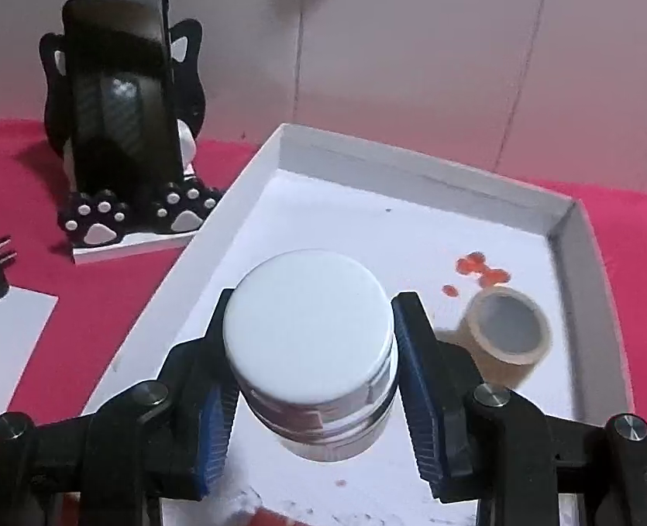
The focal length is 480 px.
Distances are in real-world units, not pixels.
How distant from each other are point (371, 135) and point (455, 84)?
0.09 metres

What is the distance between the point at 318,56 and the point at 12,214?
0.27 meters

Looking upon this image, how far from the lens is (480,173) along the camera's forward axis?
34.8cm

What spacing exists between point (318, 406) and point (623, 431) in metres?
0.05

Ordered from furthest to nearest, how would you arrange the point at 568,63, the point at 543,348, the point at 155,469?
the point at 568,63 → the point at 543,348 → the point at 155,469

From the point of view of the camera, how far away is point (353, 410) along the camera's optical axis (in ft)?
0.28

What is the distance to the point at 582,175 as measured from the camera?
42.8 centimetres

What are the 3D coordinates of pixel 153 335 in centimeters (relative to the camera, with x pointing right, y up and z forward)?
(-8.4, -3.8, 22.6)

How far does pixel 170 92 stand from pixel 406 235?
0.19 m

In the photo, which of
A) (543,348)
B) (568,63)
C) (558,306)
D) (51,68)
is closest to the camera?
(543,348)

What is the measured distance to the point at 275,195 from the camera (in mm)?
358

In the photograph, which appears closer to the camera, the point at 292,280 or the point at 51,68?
the point at 292,280

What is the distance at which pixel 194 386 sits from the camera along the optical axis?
8.2 centimetres

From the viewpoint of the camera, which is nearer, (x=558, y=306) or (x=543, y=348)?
(x=543, y=348)

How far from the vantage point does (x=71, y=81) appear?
0.851 feet

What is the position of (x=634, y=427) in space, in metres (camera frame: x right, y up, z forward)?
(0.053, -0.030, 0.066)

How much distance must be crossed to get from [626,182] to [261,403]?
0.50 metres

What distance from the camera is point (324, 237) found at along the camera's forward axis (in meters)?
0.33

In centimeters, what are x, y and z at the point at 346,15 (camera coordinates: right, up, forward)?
(1.8, 18.7, 32.9)

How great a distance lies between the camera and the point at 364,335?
0.273ft

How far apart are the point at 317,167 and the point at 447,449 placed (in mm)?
318

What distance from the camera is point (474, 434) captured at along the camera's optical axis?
7.7 centimetres

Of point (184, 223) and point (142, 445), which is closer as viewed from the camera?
point (142, 445)
